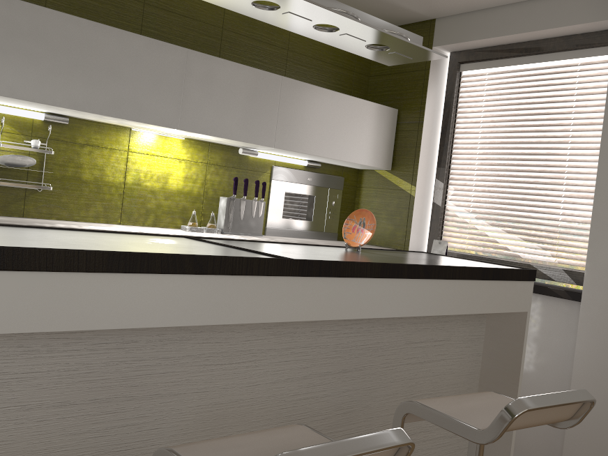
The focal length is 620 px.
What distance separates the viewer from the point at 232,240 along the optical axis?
8.21 feet

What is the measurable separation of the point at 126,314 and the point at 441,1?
3071 millimetres

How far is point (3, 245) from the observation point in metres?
1.41

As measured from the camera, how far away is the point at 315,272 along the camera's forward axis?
6.46 ft

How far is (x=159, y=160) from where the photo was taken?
3562 mm

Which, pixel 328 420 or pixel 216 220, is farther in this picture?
pixel 216 220

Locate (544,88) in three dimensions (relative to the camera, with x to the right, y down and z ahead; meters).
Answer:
(4.85, -2.82, 12.50)

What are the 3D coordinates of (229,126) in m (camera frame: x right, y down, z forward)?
(-0.42, -0.57, 3.46)

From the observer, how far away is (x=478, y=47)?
4071 millimetres

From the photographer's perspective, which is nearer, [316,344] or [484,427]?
[484,427]

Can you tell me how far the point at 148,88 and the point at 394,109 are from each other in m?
1.88

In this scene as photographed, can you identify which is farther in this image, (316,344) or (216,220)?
(216,220)

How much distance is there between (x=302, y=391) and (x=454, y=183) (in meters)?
2.38

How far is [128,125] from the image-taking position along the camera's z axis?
131 inches

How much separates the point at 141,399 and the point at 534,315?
246 centimetres

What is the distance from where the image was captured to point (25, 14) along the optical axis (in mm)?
2702

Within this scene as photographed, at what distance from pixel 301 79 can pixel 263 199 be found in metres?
0.92

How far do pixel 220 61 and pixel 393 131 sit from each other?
4.84ft

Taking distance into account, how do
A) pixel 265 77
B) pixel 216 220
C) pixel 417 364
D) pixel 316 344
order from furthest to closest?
pixel 216 220 → pixel 265 77 → pixel 417 364 → pixel 316 344

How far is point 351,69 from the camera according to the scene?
4486mm

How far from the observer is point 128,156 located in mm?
3436

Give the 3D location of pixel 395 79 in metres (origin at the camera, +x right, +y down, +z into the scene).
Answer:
(0.66, -1.06, 4.42)

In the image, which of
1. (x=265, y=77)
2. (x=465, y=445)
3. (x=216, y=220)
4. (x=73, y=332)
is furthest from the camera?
(x=216, y=220)
